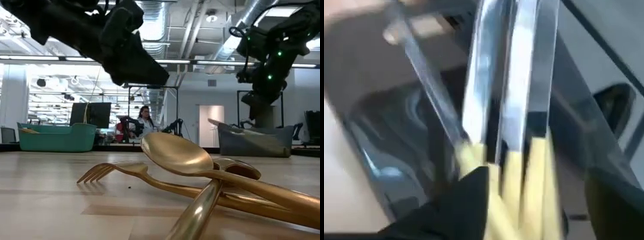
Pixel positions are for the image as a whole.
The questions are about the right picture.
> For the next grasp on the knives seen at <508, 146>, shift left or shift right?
That's left.
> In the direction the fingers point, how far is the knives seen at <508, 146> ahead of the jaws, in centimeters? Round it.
The knives seen at <508, 146>: 6 cm.
